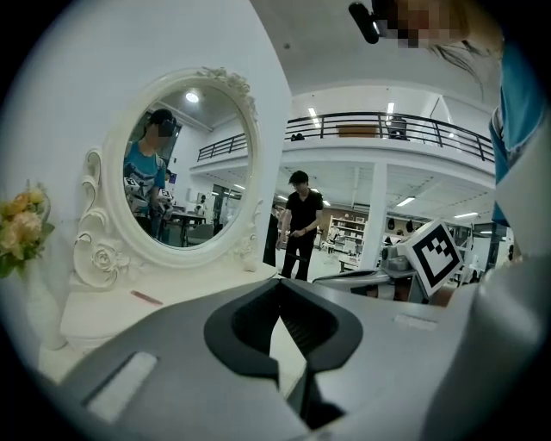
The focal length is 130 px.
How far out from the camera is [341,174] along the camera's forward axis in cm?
304.0

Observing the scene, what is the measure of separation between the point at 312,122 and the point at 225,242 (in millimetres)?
3459

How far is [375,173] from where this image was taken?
187.9 cm

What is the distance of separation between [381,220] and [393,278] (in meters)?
2.359

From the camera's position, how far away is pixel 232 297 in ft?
0.238

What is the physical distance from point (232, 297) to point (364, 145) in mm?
2752

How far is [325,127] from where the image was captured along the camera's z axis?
8.375 feet

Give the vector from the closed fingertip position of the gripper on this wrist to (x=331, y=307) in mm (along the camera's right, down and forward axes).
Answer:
(22, -3, -49)

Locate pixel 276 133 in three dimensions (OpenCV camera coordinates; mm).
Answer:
(-5, -489, 679)

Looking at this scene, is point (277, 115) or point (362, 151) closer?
point (277, 115)

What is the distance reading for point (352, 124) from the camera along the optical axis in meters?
2.250

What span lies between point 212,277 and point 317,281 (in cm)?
39.4

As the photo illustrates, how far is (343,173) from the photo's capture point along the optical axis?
9.673 ft

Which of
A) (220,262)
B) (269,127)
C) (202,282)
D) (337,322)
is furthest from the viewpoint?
(269,127)

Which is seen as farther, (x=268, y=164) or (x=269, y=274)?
(x=268, y=164)

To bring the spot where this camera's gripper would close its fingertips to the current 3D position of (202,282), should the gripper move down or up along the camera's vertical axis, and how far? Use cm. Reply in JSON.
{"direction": "down", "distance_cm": 15.7}

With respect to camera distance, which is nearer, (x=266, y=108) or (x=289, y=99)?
(x=266, y=108)

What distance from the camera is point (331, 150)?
2264mm

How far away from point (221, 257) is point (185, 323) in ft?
1.519

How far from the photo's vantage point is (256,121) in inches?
18.38

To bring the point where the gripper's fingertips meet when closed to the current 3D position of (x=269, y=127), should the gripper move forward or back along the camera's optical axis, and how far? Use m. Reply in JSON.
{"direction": "forward", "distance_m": 0.484}

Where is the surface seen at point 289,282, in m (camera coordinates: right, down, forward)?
(0.010, 0.052, 0.097)

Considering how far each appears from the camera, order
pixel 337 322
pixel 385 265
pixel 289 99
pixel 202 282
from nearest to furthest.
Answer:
pixel 337 322
pixel 385 265
pixel 202 282
pixel 289 99

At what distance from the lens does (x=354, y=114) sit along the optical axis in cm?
219.2

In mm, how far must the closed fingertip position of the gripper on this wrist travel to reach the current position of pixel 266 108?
734

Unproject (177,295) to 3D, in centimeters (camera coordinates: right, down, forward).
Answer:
(-26.6, 20.8, 26.4)

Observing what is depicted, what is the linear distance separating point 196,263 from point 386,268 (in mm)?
473
